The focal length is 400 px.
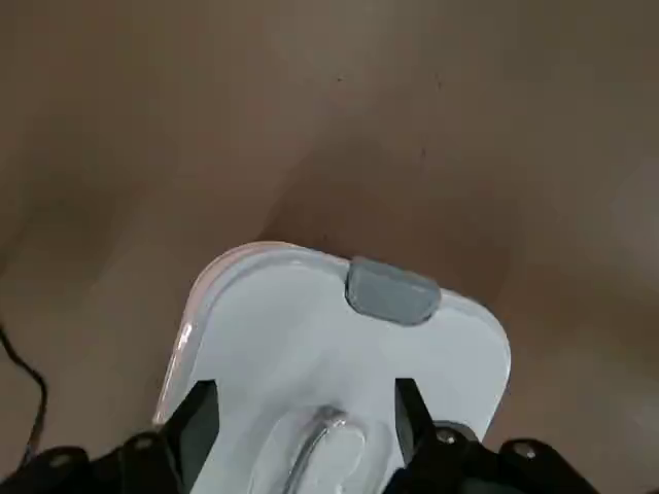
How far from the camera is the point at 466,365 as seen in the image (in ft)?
0.946

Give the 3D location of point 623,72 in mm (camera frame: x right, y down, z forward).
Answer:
(303, -183, 410)

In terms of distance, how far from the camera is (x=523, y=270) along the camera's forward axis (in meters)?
0.449

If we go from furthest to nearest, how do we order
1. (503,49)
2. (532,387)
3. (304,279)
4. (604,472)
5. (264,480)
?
(604,472) > (532,387) > (503,49) > (264,480) > (304,279)

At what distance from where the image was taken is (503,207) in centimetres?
43.1

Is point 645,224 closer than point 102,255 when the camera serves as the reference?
No

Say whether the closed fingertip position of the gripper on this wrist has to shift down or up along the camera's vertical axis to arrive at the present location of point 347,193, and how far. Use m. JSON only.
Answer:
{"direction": "up", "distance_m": 0.111}

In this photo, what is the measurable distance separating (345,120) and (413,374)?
0.249 m

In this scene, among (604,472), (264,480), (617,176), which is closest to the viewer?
(264,480)

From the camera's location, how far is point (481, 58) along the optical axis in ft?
1.296

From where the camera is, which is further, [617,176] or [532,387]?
[532,387]

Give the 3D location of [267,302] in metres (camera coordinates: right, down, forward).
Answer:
(-0.042, 0.035, 0.261)

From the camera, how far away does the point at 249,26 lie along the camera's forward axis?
0.371m

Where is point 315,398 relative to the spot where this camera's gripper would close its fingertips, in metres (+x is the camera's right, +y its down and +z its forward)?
(-0.002, 0.052, 0.127)

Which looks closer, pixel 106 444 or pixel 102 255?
pixel 102 255

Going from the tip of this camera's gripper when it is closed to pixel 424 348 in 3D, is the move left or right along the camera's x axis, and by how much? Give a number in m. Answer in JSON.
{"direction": "right", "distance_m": 0.075}

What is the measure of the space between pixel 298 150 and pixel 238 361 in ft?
0.724

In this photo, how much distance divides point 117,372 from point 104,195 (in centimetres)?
19.1

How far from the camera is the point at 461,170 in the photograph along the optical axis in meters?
0.418

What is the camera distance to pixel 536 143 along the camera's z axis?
16.48 inches

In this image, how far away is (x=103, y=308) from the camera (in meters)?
0.414

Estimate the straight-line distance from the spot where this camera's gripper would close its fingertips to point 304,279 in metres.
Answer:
0.112

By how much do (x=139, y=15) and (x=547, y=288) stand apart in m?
0.506

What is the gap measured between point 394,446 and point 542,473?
0.236 metres

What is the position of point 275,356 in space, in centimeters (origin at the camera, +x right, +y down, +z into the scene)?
(-3.8, 7.3, 27.0)

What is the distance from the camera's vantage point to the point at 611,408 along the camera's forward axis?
1.643ft

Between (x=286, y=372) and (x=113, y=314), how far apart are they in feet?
0.802
